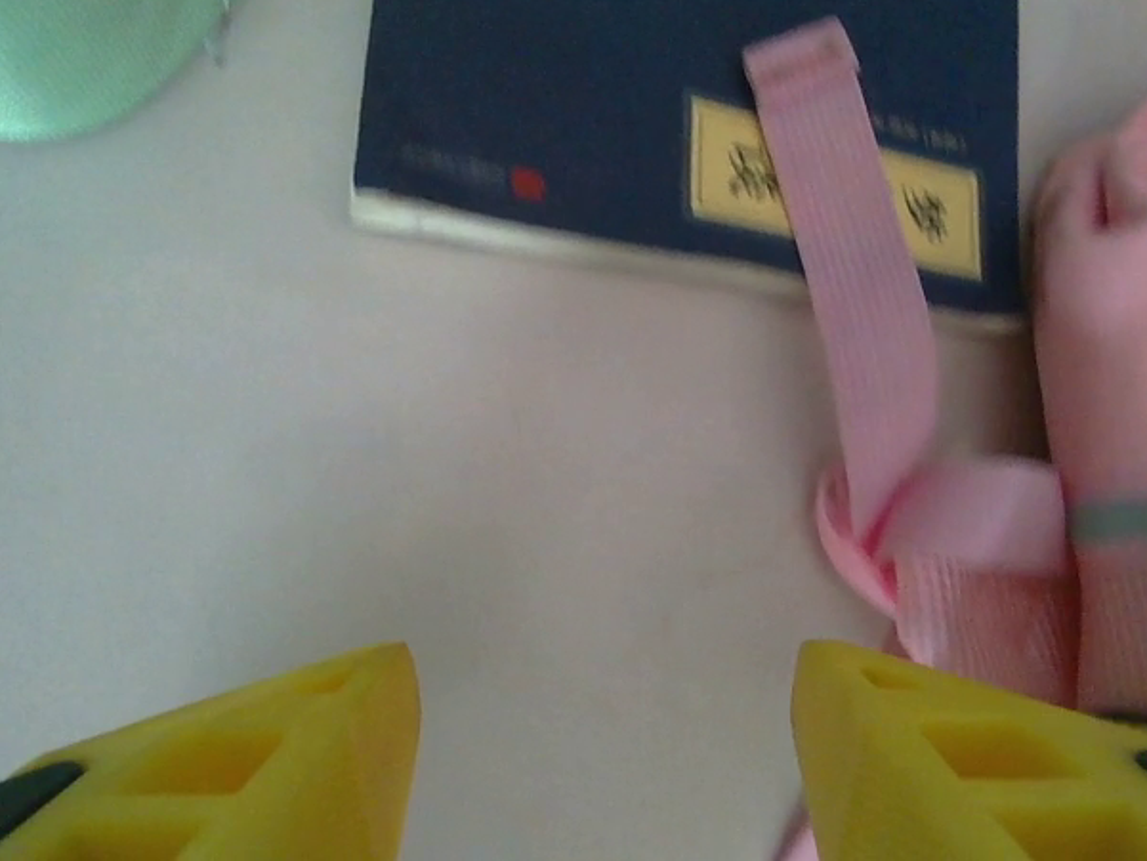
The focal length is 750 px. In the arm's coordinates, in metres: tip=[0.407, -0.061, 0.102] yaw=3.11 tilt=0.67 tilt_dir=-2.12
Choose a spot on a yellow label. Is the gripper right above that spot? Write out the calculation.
Yellow label: pixel (735, 165)
Where the gripper would land: (473, 596)
Error right in the picture ≈ 0.062 m
Error up in the picture ≈ 0.103 m
Picture right, in the arm's axes = (cos(yaw), sin(yaw)) = (cos(3.11), sin(3.11)) = (-1.000, 0.032)
Picture up, in the arm's axes = (-sin(yaw), cos(yaw)) = (-0.032, -1.000)
Move = error right × picture right + error up × picture up = 0.062 × (-1.000, 0.032) + 0.103 × (-0.032, -1.000) = (-0.065, -0.101) m
New position = tip + move = (0.407, -0.061) + (-0.065, -0.101) = (0.342, -0.162) m
Length of the move = √((-0.065)² + (-0.101)²) = 0.120 m
Lined up (within 0.02 m)? 0.120 ≥ 0.02, so no
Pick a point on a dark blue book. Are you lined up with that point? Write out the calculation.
Dark blue book: pixel (611, 79)
Where the gripper would land: (473, 596)
Error right in the picture ≈ 0.028 m
Error up in the picture ≈ 0.120 m
Picture right, in the arm's axes = (cos(yaw), sin(yaw)) = (cos(3.11), sin(3.11)) = (-1.000, 0.032)
Picture up, in the arm's axes = (-sin(yaw), cos(yaw)) = (-0.032, -1.000)
Move = error right × picture right + error up × picture up = 0.028 × (-1.000, 0.032) + 0.120 × (-0.032, -1.000) = (-0.032, -0.119) m
New position = tip + move = (0.407, -0.061) + (-0.032, -0.119) = (0.375, -0.180) m
Length of the move = √((-0.032)² + (-0.119)²) = 0.123 m
Lined up (within 0.02 m)? 0.123 ≥ 0.02, so no
